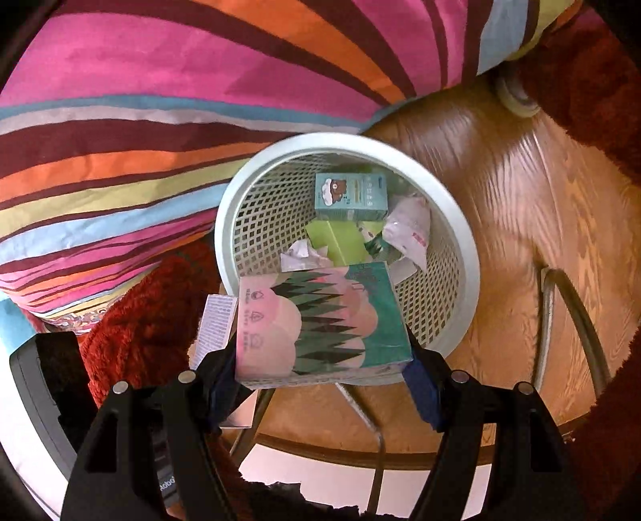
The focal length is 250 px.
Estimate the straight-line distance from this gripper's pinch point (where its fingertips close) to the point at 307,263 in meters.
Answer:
0.186

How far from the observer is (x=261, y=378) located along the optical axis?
87mm

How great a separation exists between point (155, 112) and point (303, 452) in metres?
1.220

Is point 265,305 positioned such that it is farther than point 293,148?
No

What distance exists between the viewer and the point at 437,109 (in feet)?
0.960

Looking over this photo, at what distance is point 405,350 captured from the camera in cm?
9.1

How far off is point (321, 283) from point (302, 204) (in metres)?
0.235

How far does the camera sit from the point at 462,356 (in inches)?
17.17

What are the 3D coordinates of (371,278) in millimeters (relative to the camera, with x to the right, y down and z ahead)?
(22, 6, 112)

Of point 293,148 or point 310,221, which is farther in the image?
point 310,221

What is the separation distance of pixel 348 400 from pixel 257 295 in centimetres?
63.2

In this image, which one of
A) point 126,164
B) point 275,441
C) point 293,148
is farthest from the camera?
point 275,441

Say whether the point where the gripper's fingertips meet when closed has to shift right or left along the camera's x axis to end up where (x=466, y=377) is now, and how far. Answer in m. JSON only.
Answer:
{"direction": "right", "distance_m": 0.050}

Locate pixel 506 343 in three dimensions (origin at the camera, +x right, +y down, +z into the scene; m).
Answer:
(0.373, 0.162, 0.383)

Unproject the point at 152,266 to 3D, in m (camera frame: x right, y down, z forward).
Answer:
(-0.258, 0.003, 0.305)

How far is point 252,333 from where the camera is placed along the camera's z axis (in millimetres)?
97

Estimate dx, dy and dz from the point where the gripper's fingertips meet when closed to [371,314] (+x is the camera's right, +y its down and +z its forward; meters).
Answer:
(0.019, -0.016, -0.028)

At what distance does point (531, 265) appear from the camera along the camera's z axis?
0.316 m

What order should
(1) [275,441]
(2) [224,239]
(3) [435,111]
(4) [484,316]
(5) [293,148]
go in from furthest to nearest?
(1) [275,441] > (4) [484,316] > (3) [435,111] > (2) [224,239] > (5) [293,148]

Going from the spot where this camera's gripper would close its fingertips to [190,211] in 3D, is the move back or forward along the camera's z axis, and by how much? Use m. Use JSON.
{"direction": "forward", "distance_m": 0.059}

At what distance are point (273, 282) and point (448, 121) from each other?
0.359 metres

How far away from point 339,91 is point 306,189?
18.8cm

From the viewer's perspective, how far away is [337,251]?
0.331 metres

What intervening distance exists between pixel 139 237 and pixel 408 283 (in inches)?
12.77

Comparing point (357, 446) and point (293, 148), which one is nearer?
point (293, 148)

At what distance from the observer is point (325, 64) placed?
0.086 meters

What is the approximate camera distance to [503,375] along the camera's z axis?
40.6 centimetres
